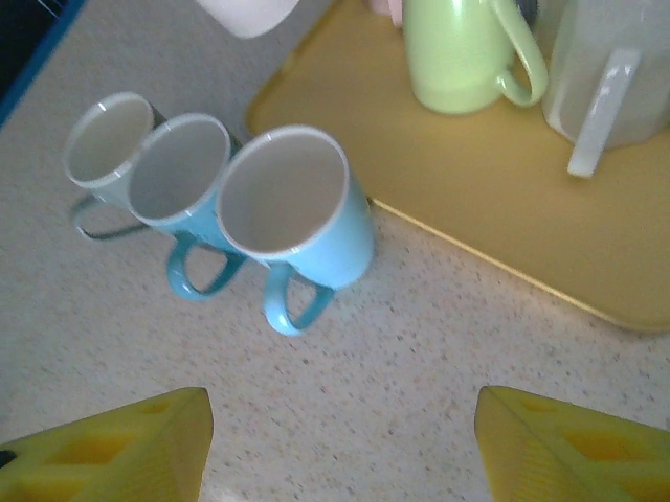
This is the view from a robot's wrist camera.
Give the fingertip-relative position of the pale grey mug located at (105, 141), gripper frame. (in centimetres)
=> left 19.3 centimetres, up 0.8 centimetres, forward 27.3 centimetres
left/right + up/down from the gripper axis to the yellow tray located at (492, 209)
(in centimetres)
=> right 10.9 centimetres, down 2.7 centimetres
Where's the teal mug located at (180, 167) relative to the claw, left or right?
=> left
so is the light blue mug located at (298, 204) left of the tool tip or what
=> yes
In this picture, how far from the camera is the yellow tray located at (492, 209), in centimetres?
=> 29.1 centimetres
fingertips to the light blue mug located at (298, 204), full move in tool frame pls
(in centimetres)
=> left 2.9 centimetres, down 2.5 centimetres, forward 21.0 centimetres
